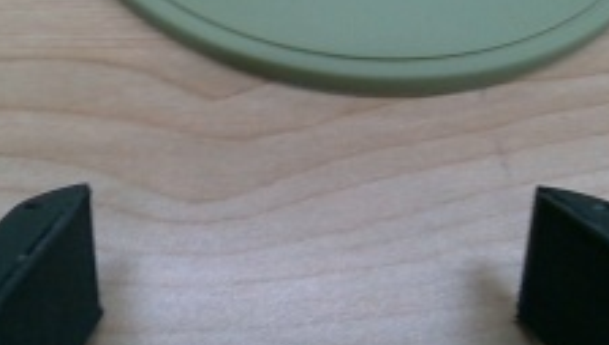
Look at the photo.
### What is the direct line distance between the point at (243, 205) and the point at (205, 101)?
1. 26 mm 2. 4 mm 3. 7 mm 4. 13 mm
1

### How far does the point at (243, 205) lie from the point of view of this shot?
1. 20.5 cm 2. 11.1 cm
2

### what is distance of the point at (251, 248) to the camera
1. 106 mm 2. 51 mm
1

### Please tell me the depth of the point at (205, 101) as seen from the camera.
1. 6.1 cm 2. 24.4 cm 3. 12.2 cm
3

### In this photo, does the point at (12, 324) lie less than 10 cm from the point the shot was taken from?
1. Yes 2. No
1

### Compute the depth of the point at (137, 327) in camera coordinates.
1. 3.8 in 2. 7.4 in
1

